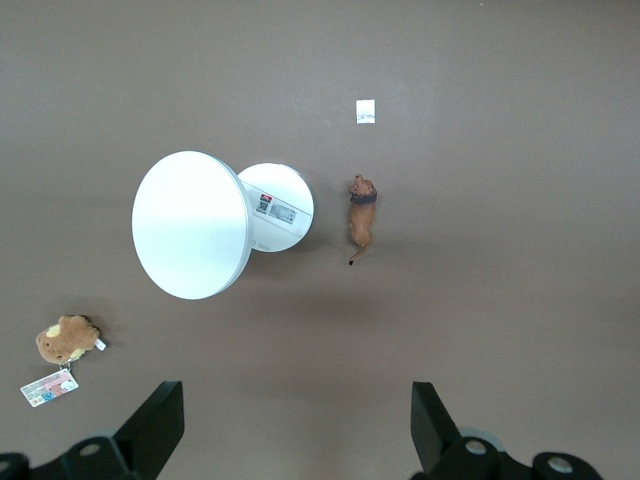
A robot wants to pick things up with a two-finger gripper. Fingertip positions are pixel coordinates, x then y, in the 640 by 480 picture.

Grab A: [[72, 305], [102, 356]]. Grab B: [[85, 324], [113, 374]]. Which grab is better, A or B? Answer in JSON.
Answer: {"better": "A", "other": "finger_hits_object"}

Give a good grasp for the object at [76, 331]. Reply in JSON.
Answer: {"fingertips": [[55, 314], [91, 356]]}

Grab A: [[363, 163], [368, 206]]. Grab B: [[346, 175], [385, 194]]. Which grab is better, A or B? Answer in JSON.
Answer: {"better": "B", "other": "finger_hits_object"}

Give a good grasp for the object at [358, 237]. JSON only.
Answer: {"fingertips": [[342, 217], [381, 215]]}

